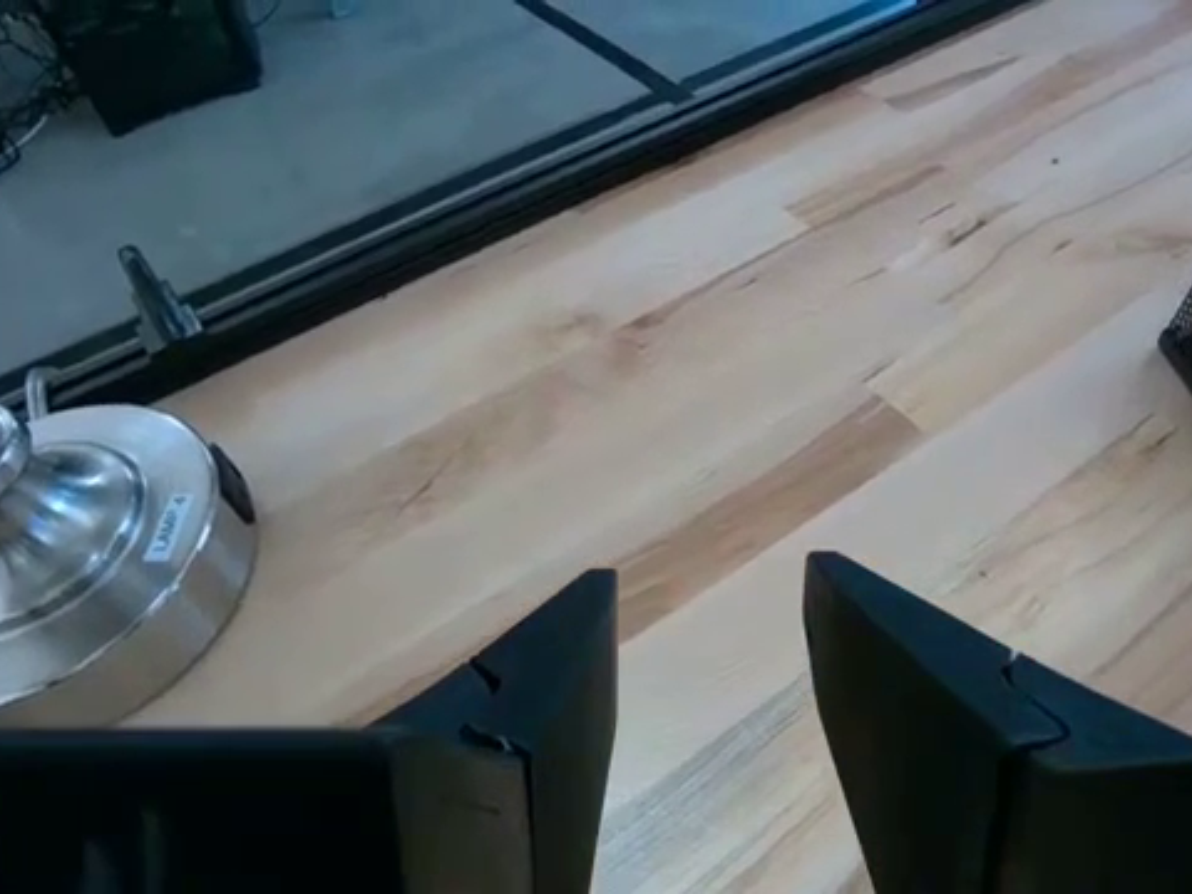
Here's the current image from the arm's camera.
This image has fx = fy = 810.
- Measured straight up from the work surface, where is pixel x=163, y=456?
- around 3.5 centimeters
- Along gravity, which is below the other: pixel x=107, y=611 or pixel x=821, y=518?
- pixel x=821, y=518
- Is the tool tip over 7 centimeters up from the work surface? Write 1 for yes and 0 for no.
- 1
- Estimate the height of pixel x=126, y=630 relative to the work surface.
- around 3.1 centimeters
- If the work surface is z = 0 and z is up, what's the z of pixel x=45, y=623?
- around 3.6 centimeters
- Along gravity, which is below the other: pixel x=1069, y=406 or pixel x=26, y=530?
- pixel x=1069, y=406
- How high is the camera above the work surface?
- around 25.2 centimeters
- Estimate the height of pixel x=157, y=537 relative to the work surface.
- around 3.5 centimeters
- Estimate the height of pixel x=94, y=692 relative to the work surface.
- around 1.8 centimeters
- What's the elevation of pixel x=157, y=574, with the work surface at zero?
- around 3.3 centimeters
